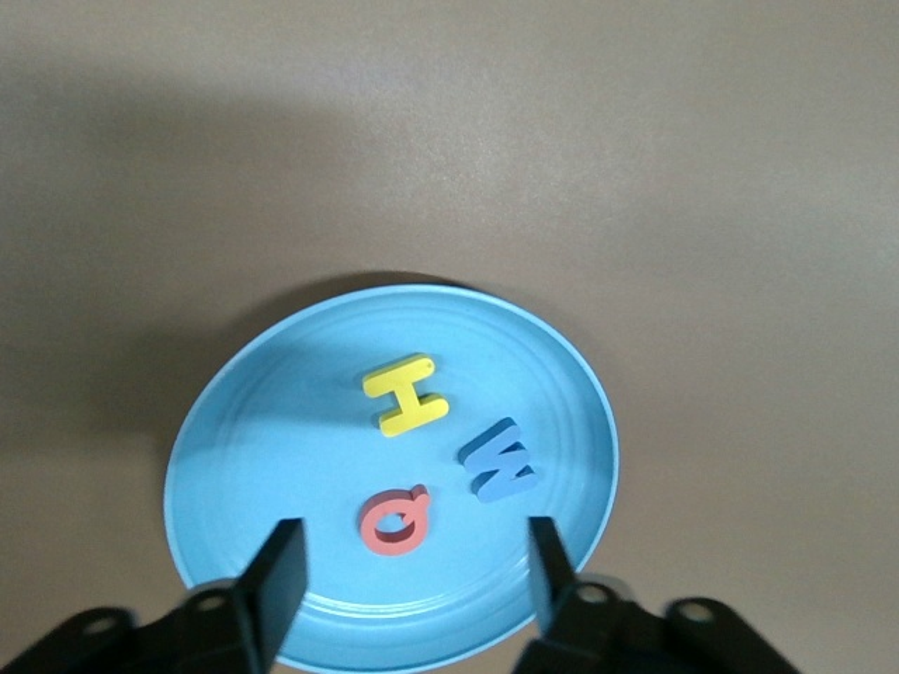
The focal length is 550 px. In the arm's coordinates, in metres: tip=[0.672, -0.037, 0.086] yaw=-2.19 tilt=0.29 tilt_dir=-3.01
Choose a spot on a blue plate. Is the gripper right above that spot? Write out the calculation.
Blue plate: pixel (278, 441)
Going straight down, the gripper lands at: (389, 418)
Gap right in the picture ≈ -0.049 m
Gap up in the picture ≈ -0.009 m
Picture right, in the arm's axes = (cos(yaw), sin(yaw)) = (cos(-2.19), sin(-2.19)) = (-0.580, -0.814)
Picture up, in the arm's axes = (-sin(yaw), cos(yaw)) = (0.814, -0.580)
Move = gap right · picture right + gap up · picture up = -0.049 · (-0.580, -0.814) + (-0.009) · (0.814, -0.580) = (0.021, 0.045) m
Goal = tip + move = (0.672, -0.037) + (0.021, 0.045) = (0.693, 0.008) m
Length of the move = √(0.021² + 0.045²) = 0.050 m
Lined up (within 0.02 m)? 0.050 ≥ 0.02, so no
